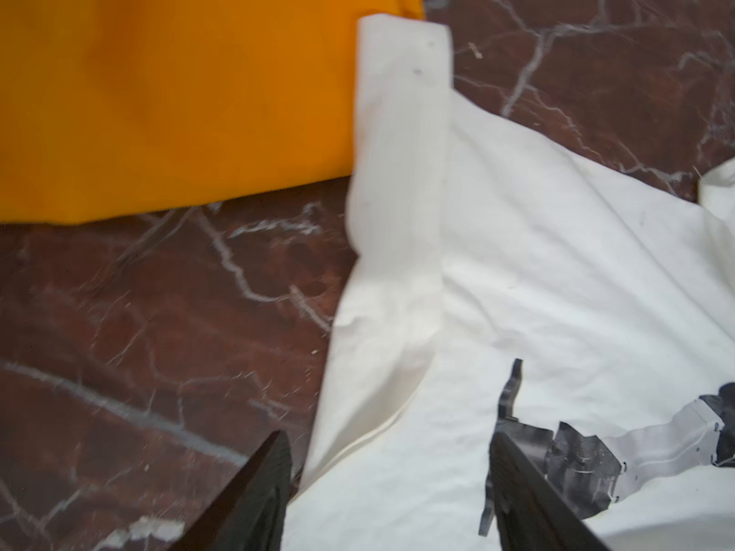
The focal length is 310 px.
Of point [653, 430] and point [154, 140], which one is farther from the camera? Point [653, 430] is the farther one.
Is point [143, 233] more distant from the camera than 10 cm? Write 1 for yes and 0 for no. 1
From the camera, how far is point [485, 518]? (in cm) About 21 cm from the camera.
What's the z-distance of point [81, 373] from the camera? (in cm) The depth is 20 cm.
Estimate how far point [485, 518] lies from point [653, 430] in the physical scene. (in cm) I'd say 14 cm.
